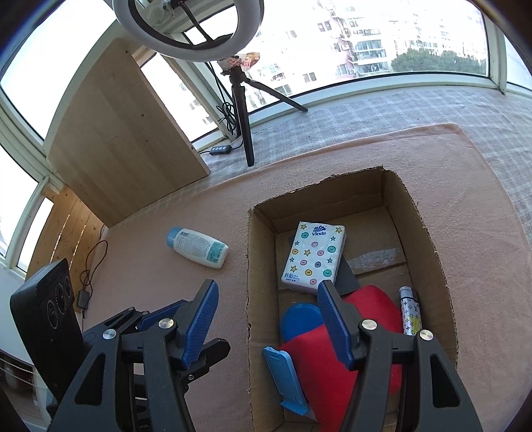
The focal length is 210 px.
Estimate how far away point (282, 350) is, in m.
0.155
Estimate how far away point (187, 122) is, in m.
0.481
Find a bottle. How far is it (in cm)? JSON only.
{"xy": [196, 246], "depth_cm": 30.7}
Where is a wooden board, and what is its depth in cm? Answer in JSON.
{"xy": [119, 149], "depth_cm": 38.6}
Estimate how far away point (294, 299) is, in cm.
22.3
